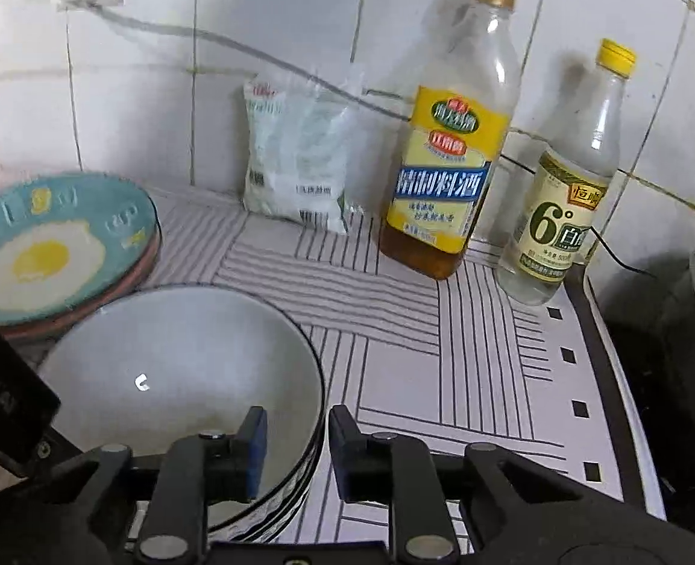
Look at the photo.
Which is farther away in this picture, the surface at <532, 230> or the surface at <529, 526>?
the surface at <532, 230>
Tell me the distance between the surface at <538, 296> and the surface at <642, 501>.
204 mm
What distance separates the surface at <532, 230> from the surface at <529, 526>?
341 mm
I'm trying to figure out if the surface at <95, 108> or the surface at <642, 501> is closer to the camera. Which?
the surface at <642, 501>
